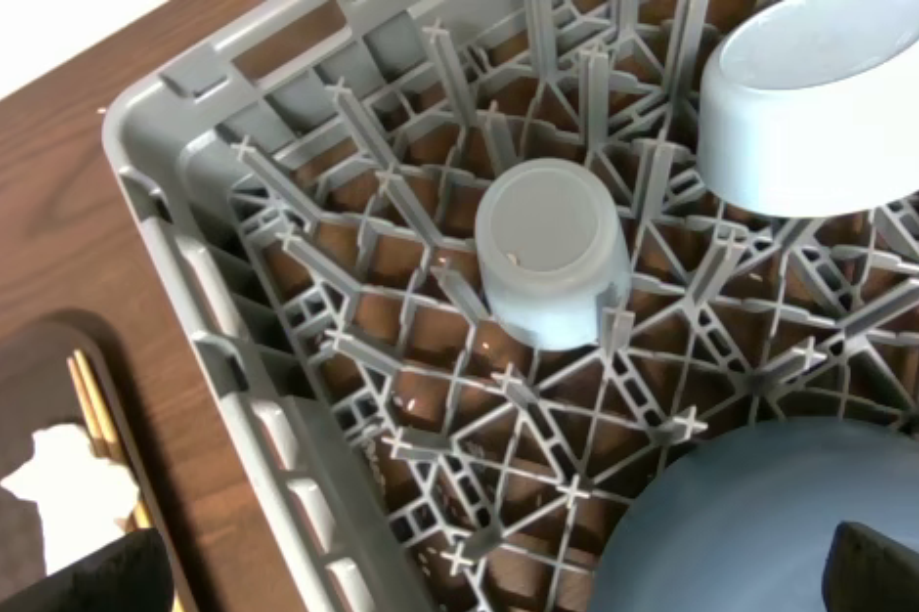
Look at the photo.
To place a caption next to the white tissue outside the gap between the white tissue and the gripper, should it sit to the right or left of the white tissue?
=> left
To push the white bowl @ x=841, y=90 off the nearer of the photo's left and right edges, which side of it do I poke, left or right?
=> left
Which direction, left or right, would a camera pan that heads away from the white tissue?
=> right
